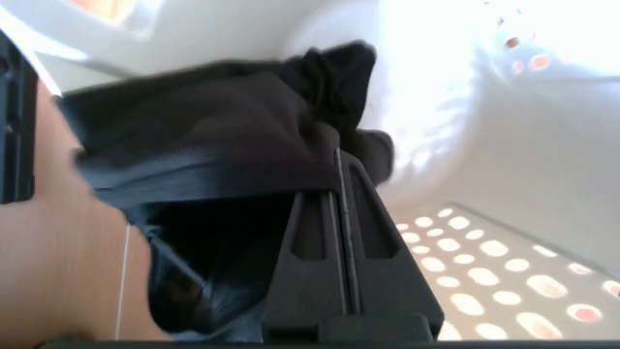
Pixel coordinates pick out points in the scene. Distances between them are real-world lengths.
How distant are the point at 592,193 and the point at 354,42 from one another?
33.1 cm

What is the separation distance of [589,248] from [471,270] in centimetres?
9.0

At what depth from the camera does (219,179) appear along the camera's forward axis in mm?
125

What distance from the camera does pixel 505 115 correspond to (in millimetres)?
399

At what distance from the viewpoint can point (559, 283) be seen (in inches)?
9.19

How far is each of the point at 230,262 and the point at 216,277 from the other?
10mm

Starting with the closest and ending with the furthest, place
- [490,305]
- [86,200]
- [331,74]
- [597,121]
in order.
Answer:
[490,305] < [597,121] < [331,74] < [86,200]

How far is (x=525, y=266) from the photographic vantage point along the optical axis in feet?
0.87

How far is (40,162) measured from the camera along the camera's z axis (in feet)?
1.62

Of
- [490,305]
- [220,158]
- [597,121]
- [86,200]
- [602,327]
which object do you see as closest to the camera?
[220,158]

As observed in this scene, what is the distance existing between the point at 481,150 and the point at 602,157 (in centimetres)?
14.4

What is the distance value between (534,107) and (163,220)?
0.41 meters

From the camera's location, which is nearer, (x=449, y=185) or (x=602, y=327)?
(x=602, y=327)

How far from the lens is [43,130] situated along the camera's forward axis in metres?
0.49

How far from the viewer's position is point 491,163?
39.1cm

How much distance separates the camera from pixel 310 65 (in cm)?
41.3

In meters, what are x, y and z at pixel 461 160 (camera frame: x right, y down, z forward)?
(0.220, -0.023, 0.450)

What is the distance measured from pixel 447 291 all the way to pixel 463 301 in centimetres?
1.8

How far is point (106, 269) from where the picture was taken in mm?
518

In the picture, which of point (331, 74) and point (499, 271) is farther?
point (331, 74)

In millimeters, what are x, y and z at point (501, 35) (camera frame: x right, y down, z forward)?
(246, -180, 395)

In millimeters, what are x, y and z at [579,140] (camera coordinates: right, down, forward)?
(266, -36, 303)
